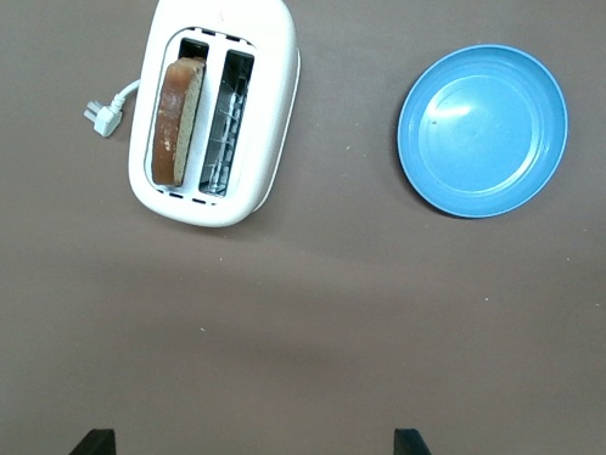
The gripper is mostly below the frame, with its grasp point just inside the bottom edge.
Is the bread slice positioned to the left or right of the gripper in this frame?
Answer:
left
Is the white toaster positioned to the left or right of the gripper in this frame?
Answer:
left
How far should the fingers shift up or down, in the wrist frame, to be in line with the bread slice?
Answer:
175 mm up
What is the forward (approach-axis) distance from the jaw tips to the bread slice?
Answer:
212 mm
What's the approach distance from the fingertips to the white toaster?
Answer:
261 mm
